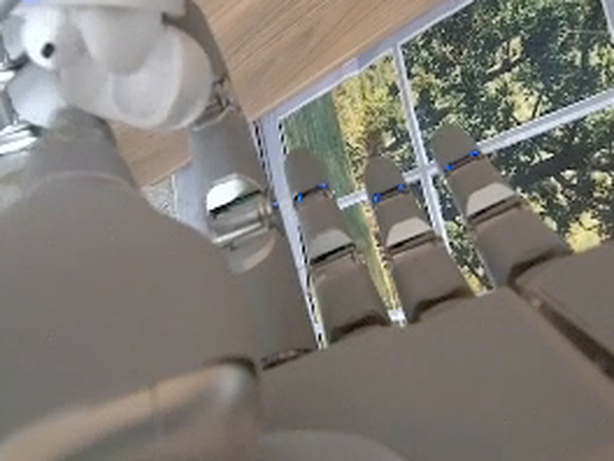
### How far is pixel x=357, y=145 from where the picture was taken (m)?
0.588

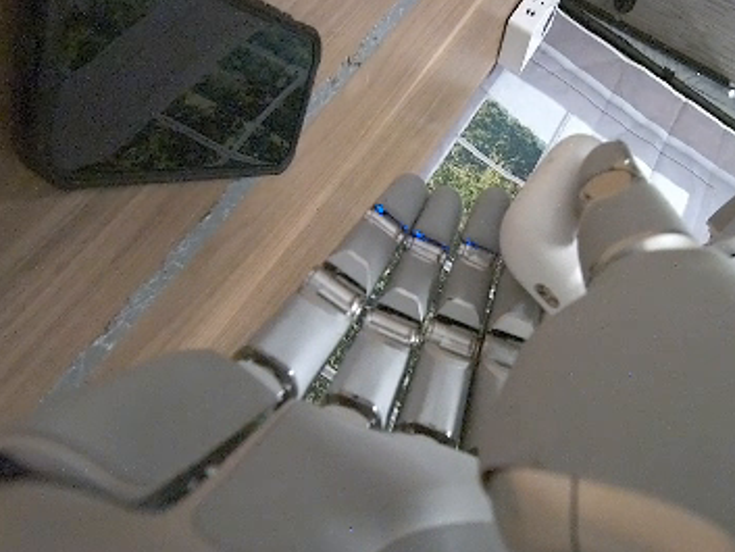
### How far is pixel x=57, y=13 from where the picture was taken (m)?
0.182

